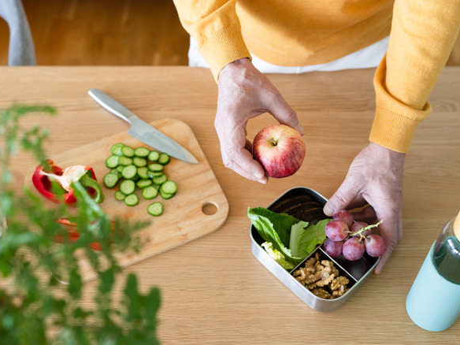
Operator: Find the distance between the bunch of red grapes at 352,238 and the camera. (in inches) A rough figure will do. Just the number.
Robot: 34
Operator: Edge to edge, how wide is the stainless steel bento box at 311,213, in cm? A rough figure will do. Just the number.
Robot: 11
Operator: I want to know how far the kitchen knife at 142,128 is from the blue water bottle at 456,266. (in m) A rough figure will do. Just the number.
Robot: 0.53
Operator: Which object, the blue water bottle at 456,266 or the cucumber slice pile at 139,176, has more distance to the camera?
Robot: cucumber slice pile
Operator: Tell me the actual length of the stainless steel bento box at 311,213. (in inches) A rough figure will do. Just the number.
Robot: 7
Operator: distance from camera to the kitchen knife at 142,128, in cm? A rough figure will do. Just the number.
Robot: 106
